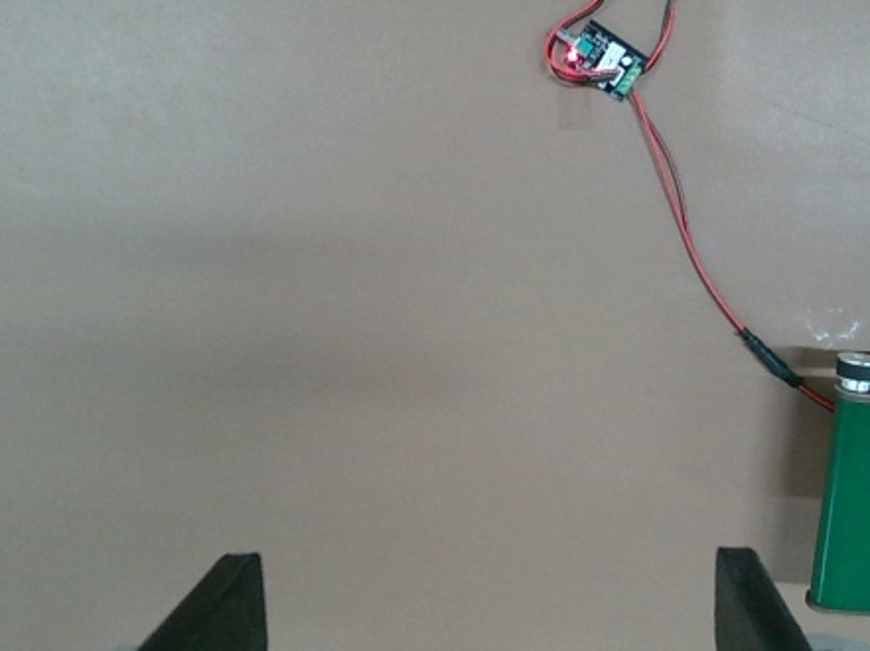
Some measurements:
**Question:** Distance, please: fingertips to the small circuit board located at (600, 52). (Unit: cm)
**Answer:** 42.1 cm.

